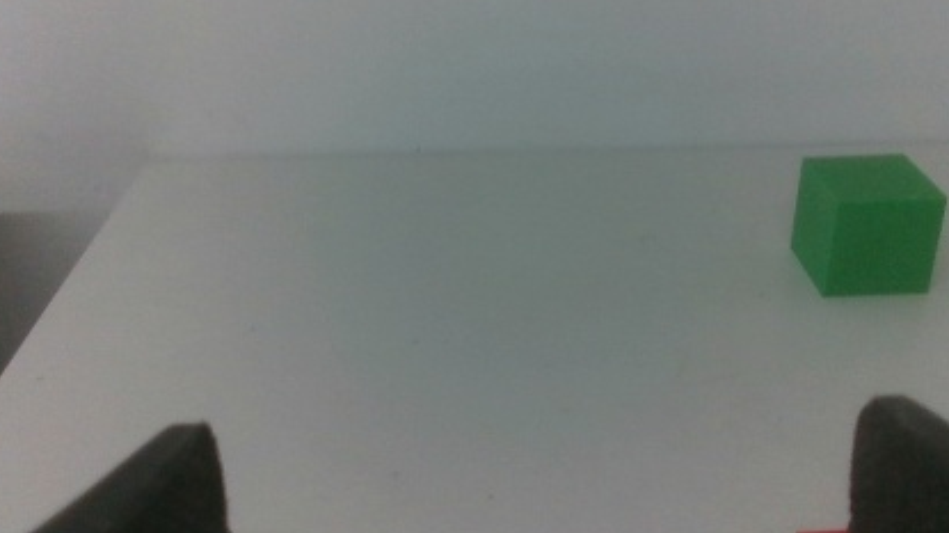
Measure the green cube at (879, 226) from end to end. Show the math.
True span ≈ 7.0 cm
Endpoints: (794, 226), (940, 226)
Span in the image = 940 − 794 = 146 px
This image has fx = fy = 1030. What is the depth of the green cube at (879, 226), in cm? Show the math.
Depth = focal length × true span ÷ span in the image = 1030 × 7.0 ÷ 146 = 49.4 cm
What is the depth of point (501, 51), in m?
0.626
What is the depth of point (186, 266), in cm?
53.7
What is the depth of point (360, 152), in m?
0.653
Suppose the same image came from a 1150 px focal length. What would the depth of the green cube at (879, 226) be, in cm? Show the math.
Depth = focal length × true span ÷ span in the image = 1150 × 7.0 ÷ 146 = 55.1 cm
